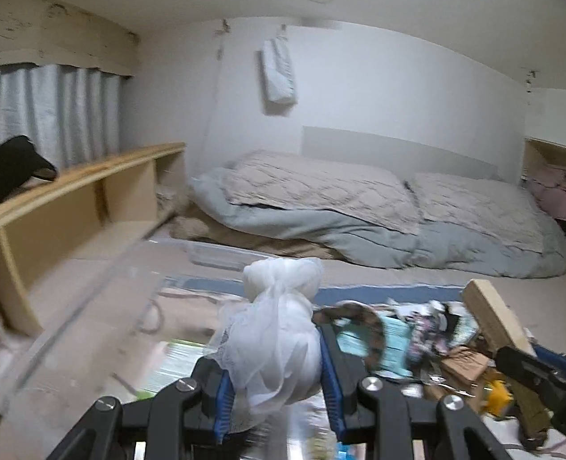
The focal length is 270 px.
Query: What's the range from the camera to pixel 405,218?
Result: 89.2 cm
Query: What's the depth to pixel 132,170?
Result: 92.7 cm
Query: Which is closest to the camera between pixel 482,218 and pixel 111,418?
Result: pixel 111,418
Query: Estimate, in the real 3D scene, the distance from pixel 511,272 to pixel 409,142.
Result: 77.6 cm
